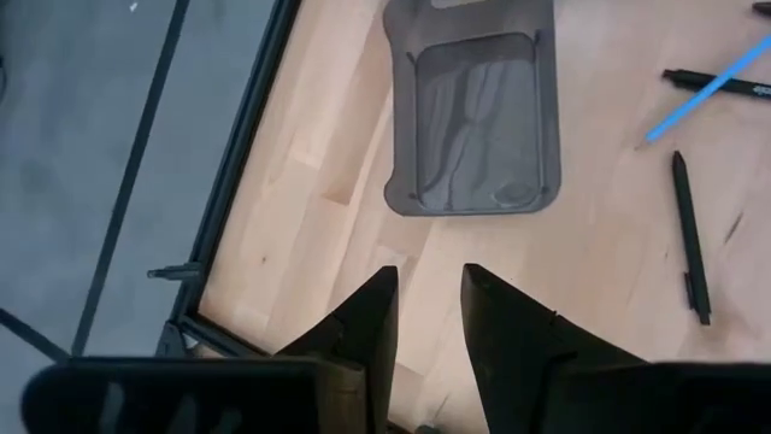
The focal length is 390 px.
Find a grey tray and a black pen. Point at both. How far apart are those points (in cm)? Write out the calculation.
Grey tray: at (472, 50), depth: about 39.6 cm
Black pen: at (696, 293), depth: about 32.0 cm
Offset across the image: about 28.9 cm
Depth offset = 39.6 - 32.0 = 7.6 cm
Total distance = sqrt(offset across the image^2 + depth offset^2) = sqrt(28.9^2 + 7.6^2) = 29.9 cm
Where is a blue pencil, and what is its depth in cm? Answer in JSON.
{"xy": [751, 58], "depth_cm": 31.8}
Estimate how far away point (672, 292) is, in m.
0.329
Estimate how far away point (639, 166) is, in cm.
34.2
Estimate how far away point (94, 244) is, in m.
1.796
